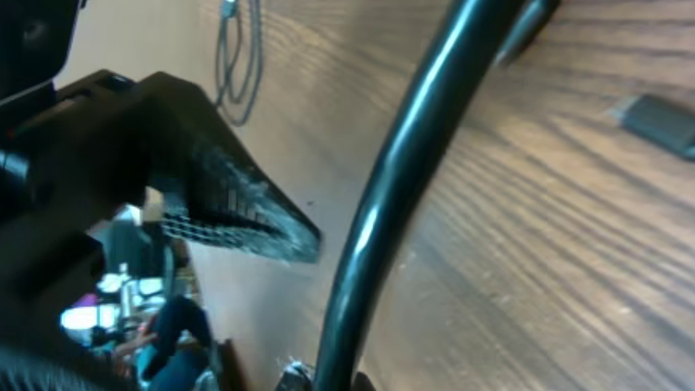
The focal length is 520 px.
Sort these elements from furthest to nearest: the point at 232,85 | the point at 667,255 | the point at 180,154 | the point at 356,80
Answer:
the point at 232,85, the point at 356,80, the point at 180,154, the point at 667,255

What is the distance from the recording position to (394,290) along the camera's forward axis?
0.854 ft

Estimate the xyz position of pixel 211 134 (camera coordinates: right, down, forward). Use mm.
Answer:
(-48, -21, 181)

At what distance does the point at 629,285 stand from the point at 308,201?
25.2cm

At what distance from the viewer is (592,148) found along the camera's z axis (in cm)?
15.8

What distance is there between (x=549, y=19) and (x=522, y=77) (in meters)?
0.021

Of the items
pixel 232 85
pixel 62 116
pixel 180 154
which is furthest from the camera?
pixel 232 85

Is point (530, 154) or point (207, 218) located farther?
point (207, 218)

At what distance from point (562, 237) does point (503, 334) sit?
0.149 feet

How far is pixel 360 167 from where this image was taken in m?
0.297

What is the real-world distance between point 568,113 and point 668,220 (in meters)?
0.047

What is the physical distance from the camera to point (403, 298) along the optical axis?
0.828ft

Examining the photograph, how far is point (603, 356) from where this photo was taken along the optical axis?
15.1 centimetres

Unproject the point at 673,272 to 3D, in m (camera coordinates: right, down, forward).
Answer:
(0.085, 0.020, 0.134)

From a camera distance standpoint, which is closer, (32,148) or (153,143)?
(32,148)

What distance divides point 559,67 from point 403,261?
0.391 feet

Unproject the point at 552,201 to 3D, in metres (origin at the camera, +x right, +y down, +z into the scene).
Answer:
(0.068, 0.002, 0.171)

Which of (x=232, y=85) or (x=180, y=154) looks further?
(x=232, y=85)

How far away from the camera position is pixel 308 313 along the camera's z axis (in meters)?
0.368

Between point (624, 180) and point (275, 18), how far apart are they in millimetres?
371

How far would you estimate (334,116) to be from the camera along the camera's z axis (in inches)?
13.15

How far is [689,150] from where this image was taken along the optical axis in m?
0.131

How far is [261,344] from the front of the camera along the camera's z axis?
0.471 meters
